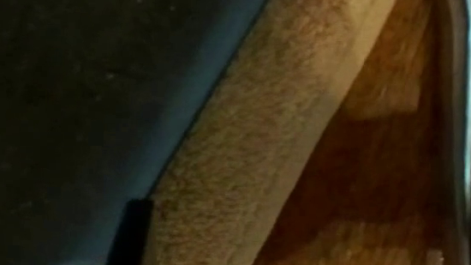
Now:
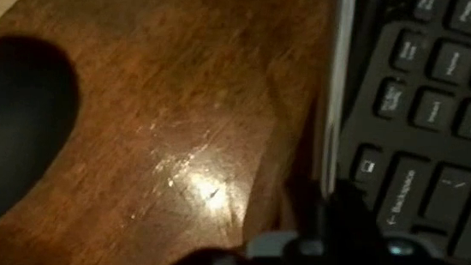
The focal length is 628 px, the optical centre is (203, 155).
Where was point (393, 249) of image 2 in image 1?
on the gripper
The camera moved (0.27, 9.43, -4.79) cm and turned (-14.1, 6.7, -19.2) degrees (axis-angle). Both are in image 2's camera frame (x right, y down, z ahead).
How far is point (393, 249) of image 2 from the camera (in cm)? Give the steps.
Same point in image 1: it moves with the camera, so can't triangulate
Estimated depth: about 12.9 cm
